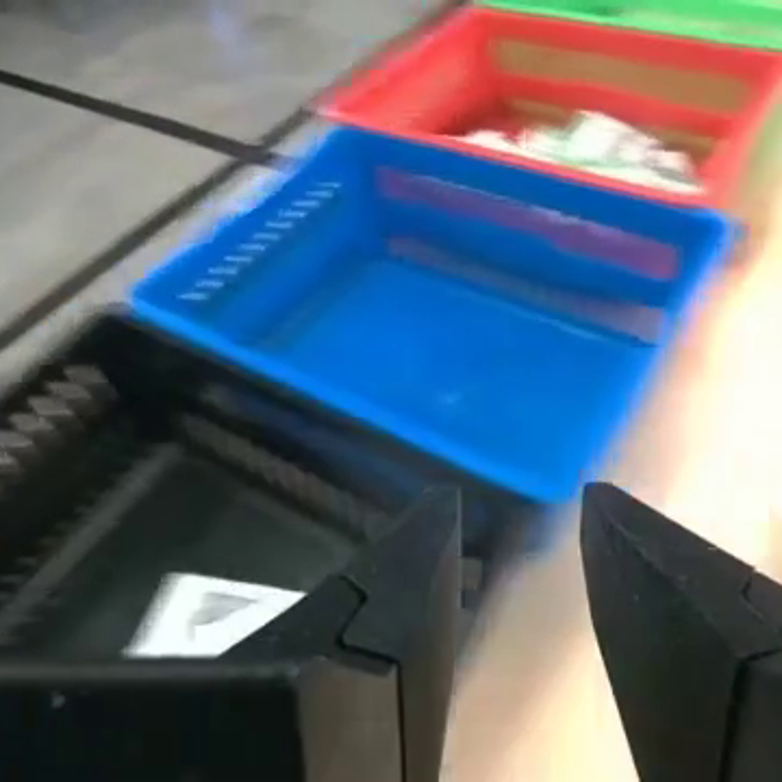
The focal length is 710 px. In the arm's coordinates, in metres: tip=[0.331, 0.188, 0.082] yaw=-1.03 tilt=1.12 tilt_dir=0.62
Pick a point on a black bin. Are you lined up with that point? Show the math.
Black bin: pixel (20, 541)
Spot straight below the gripper: (558, 725)
Error right in the image ≈ -0.154 m
Error up in the image ≈ 0.052 m
Image right, in the arm's axes = (cos(yaw), sin(yaw)) = (cos(-1.03), sin(-1.03)) = (0.515, -0.857)
Image up, in the arm's axes = (-sin(yaw), cos(yaw)) = (0.857, 0.515)
Move = error right · image right + error up · image up = -0.154 · (0.515, -0.857) + 0.052 · (0.857, 0.515) = (-0.035, 0.159) m
New position = tip + move = (0.331, 0.188) + (-0.035, 0.159) = (0.296, 0.347) m
Length of the move = √((-0.035)² + 0.159²) = 0.163 m
Lined up (within 0.02 m)? 0.163 ≥ 0.02, so no
